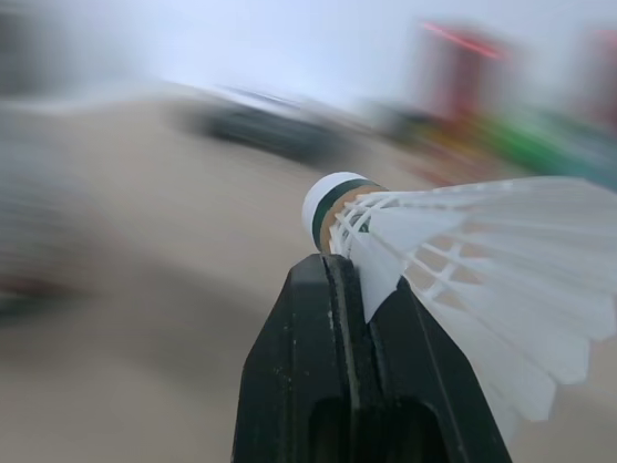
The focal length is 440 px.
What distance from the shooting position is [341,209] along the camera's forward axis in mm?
108

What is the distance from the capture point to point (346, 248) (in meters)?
0.089

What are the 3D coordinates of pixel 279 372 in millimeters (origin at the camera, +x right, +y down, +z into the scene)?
(-4, 20, 61)

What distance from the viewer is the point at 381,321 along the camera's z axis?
0.216 feet

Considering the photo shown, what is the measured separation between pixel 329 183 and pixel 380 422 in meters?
0.078

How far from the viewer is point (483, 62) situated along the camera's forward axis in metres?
0.409

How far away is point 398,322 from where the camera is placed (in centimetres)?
6.6

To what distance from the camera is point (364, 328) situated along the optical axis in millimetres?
67

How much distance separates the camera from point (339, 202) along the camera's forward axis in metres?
0.112

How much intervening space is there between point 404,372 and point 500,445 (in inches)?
0.57

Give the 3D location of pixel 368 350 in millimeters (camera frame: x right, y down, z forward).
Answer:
(9, 17, 63)

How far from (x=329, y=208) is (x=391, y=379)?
61mm

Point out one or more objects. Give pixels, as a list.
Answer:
- white shuttlecock [477,254]

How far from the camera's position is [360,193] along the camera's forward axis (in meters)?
0.113
